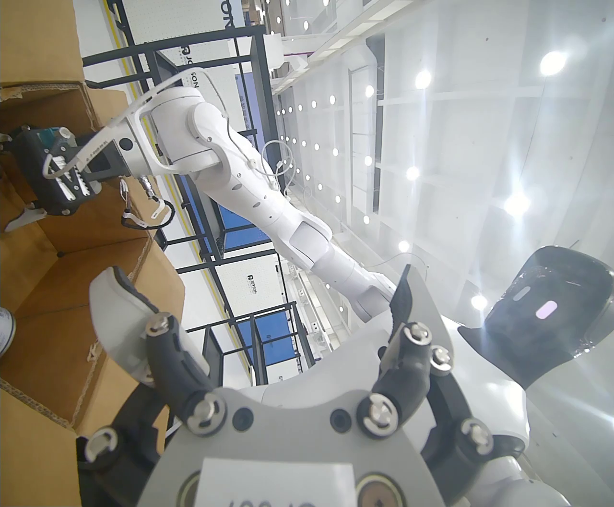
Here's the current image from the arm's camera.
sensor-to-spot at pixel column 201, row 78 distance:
226 cm
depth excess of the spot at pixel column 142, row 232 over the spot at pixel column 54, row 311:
12 cm
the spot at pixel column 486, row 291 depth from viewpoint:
410 cm
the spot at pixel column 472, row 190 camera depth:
399 cm
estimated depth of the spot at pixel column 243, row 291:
357 cm
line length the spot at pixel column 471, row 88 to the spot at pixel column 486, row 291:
352 cm
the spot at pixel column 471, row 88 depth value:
353 cm
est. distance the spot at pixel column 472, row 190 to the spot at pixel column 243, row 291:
437 cm
